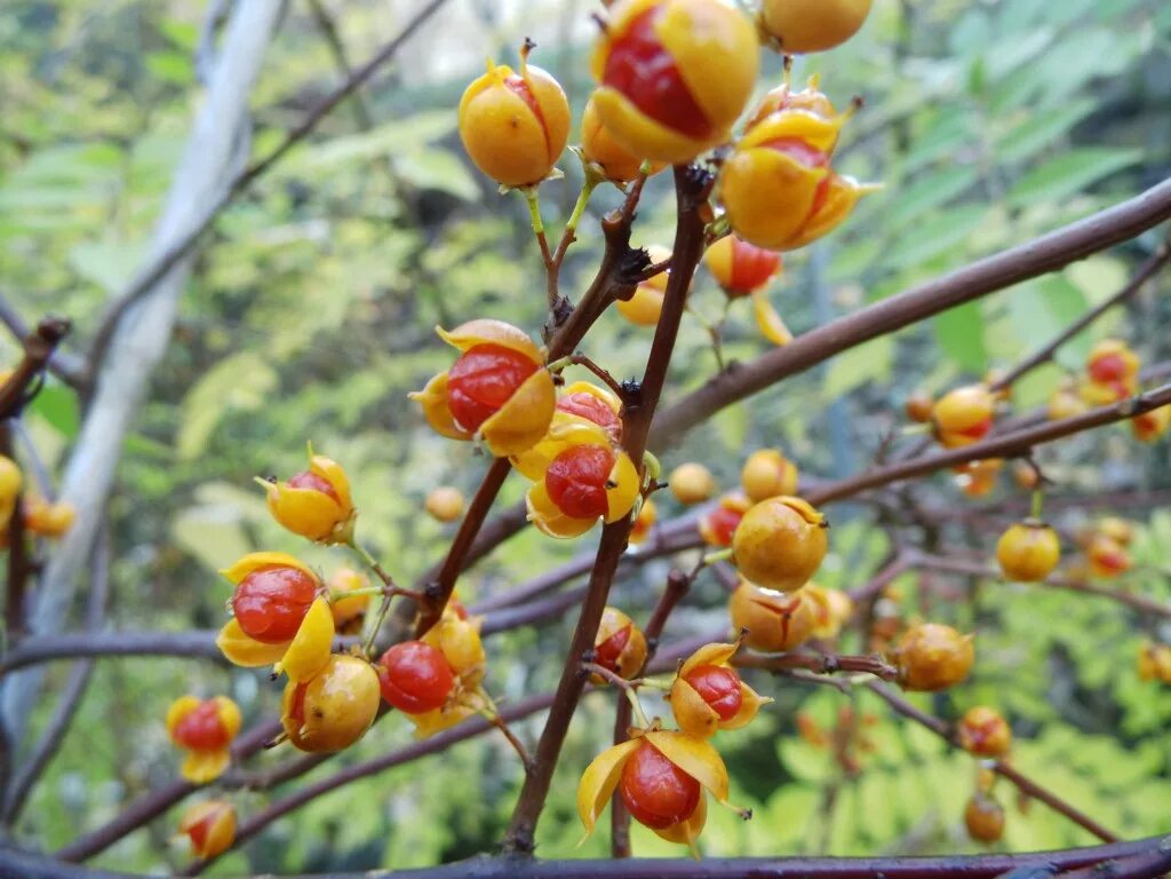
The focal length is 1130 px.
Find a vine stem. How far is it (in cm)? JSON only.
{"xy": [616, 531], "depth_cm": 8.3}
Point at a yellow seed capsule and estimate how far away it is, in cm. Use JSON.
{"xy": [515, 124], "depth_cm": 8.4}
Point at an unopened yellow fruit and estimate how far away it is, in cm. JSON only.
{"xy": [780, 543], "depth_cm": 8.9}
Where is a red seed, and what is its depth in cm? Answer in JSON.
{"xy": [485, 382], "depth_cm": 8.0}
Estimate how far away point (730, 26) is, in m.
0.066
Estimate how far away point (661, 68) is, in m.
0.066
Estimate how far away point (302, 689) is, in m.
0.087
